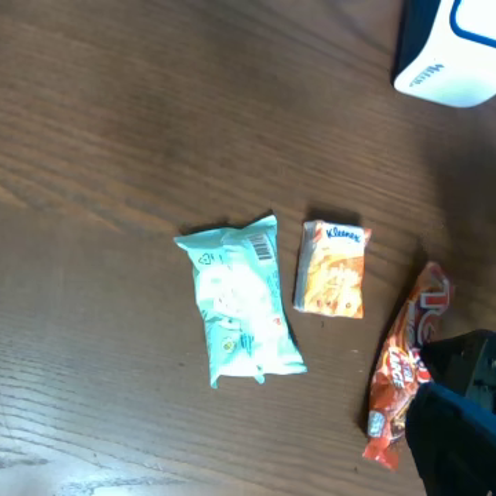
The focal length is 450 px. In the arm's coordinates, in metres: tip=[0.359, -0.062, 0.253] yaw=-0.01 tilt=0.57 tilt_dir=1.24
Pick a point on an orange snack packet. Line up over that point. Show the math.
Orange snack packet: pixel (328, 295)
Where the gripper would land: (124, 319)
Gap right in the picture ≈ 0.155 m
Gap up in the picture ≈ 0.020 m
Picture right, in the arm's axes = (cos(yaw), sin(yaw)) = (cos(-0.01), sin(-0.01)) = (1.000, -0.010)
Picture up, in the arm's axes = (-sin(yaw), cos(yaw)) = (0.010, 1.000)
Move = gap right * picture right + gap up * picture up = 0.155 * (1.000, -0.010) + 0.020 * (0.010, 1.000) = (0.155, 0.018) m
Target = tip + move = (0.359, -0.062) + (0.155, 0.018) = (0.514, -0.044) m
Length of the move = sqrt(0.155^2 + 0.018^2) = 0.156 m
Already lined up (within 0.02 m)? 0.156 >= 0.02, so no
